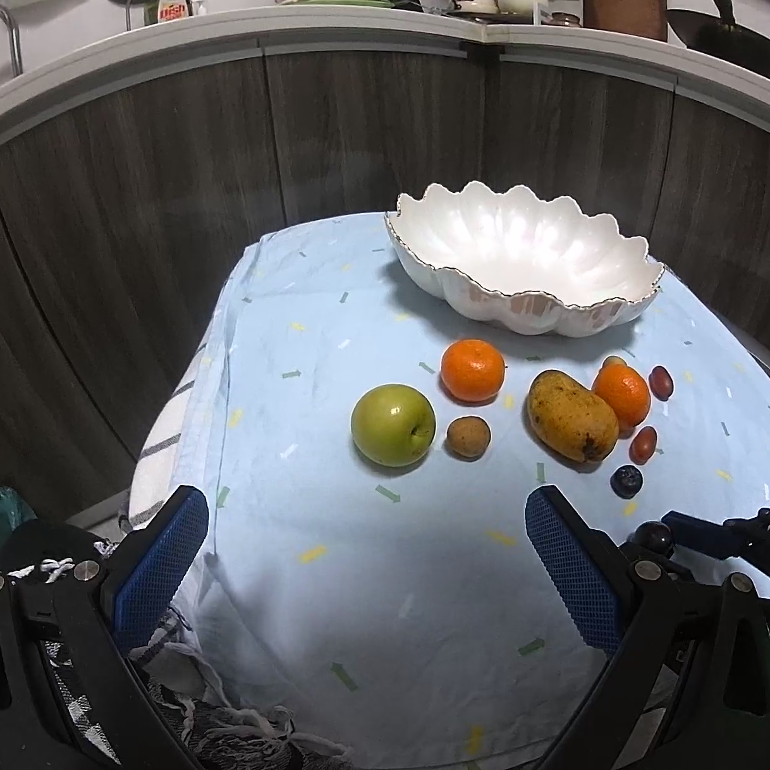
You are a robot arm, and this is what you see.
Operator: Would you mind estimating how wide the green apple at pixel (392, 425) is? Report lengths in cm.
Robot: 4.9
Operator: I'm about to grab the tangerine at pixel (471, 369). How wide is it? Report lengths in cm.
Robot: 4.5
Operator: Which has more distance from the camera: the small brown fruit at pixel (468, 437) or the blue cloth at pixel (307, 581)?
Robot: small brown fruit
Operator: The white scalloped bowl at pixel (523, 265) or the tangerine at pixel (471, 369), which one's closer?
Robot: tangerine
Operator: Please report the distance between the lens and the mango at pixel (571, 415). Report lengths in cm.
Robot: 21.0
